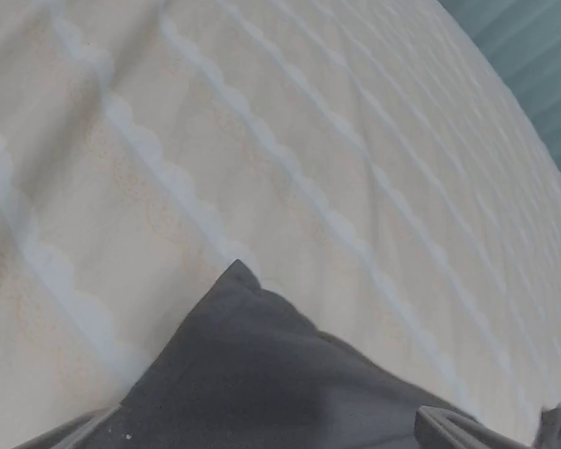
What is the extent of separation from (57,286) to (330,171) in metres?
0.192

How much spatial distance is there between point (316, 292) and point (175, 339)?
3.54 inches

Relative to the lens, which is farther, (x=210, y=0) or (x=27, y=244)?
(x=210, y=0)

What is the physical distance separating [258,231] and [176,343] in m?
0.080

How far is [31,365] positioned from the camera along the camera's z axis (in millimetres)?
101

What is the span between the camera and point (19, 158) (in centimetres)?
12.8

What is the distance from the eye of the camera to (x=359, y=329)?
195mm

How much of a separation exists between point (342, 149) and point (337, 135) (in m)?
0.014

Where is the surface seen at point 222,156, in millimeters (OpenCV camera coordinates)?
(-36, -42, 193)

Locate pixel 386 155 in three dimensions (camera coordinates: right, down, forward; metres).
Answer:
(0.098, -0.066, 0.289)

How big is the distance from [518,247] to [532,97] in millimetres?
1185

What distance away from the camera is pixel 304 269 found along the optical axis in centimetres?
19.2

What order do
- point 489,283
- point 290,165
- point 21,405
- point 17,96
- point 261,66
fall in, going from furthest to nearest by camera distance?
point 489,283 → point 261,66 → point 290,165 → point 17,96 → point 21,405

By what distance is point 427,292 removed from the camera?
0.802 feet

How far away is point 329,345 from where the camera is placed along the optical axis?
16.7 centimetres

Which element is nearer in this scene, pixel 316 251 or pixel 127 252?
pixel 127 252

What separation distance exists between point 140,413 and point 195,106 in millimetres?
179

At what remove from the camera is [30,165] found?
0.129 m

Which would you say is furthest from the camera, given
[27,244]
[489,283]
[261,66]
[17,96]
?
[489,283]

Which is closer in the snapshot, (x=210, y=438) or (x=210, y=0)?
(x=210, y=438)

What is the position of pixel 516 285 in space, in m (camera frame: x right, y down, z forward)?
(0.306, 0.071, 0.348)

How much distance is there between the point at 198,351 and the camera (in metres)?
0.135

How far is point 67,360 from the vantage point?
11.0cm
